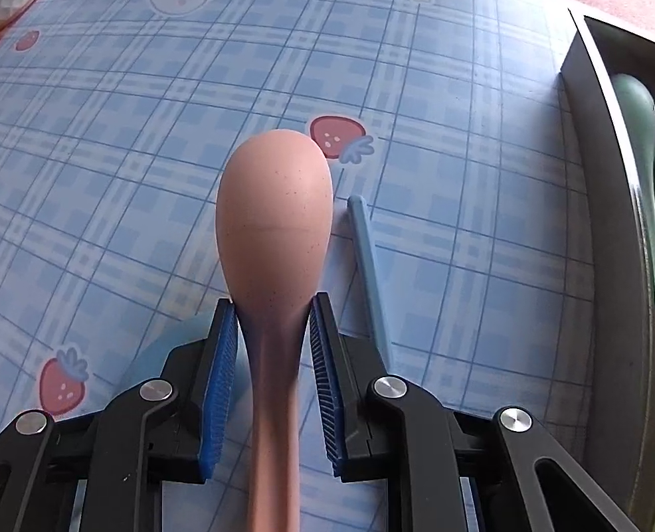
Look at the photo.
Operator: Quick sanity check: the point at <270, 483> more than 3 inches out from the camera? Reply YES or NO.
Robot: YES
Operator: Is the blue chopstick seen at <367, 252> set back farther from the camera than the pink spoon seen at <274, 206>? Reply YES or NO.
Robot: YES
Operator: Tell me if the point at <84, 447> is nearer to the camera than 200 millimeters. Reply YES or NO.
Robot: YES
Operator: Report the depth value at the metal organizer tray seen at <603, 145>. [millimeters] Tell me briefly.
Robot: The camera is separated from the metal organizer tray seen at <603, 145> by 141 millimeters.
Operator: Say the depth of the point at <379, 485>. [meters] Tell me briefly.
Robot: The point at <379, 485> lies at roughly 0.125 meters from the camera.
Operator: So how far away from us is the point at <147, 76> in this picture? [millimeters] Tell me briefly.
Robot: The camera sees the point at <147, 76> at a depth of 193 millimeters.
